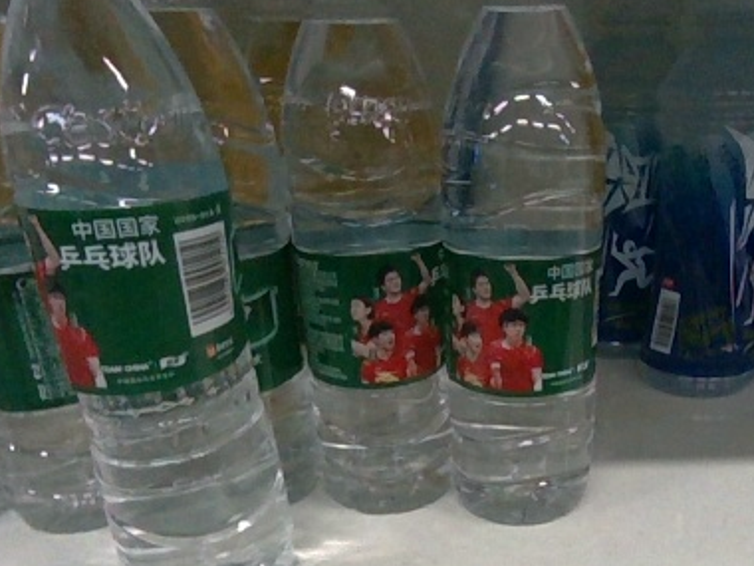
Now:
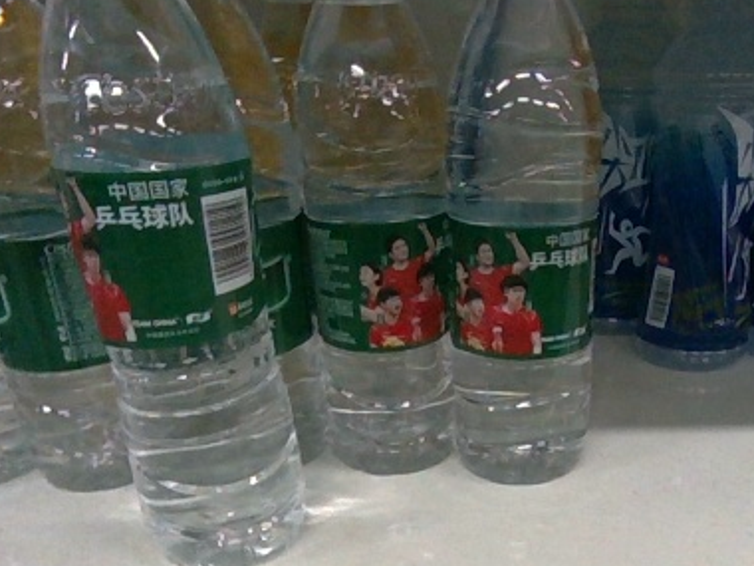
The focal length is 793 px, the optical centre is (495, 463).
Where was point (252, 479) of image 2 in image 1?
[236, 526]
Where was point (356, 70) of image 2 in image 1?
[346, 92]
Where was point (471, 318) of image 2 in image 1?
[468, 353]
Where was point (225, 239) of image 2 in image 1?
[201, 277]
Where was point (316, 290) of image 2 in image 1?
[305, 323]
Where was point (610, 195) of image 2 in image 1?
[612, 215]
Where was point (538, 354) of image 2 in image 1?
[539, 391]
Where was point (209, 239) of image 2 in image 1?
[183, 278]
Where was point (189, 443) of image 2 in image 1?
[167, 490]
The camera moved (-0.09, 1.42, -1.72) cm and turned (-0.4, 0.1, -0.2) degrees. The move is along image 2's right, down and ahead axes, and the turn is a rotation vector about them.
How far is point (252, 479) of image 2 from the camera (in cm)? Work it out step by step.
Match in image 1: (236, 526)
Lens distortion: small
With the camera's turn undone = (236, 526) rotated by (0.4, -0.1, 0.2) degrees = (234, 520)
Shift in y = 520 - 479 = 41 px
Pixels from centre = 520 - 463 = 57 px
Depth = (focal length × move down - pixels from centre × move ahead) / shift = (793 × 1.42 - 57 × (-1.72)) / 41 = (1126.06 - (-98.04)) / 41 = 1224.1 / 41 = 29.9 cm
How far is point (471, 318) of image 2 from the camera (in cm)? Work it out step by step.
Match in image 1: (468, 353)
Lens distortion: small
With the camera's turn undone = (468, 353) rotated by (0.4, -0.1, 0.2) degrees = (467, 347)
Shift in y = 347 - 318 = 29 px
Pixels from centre = 347 - 463 = -116 px
Depth = (focal length × move down - pixels from centre × move ahead) / shift = (793 × 1.42 - (-116) × (-1.72)) / 29 = (1126.06 - 199.52) / 29 = 926.54 / 29 = 31.9 cm
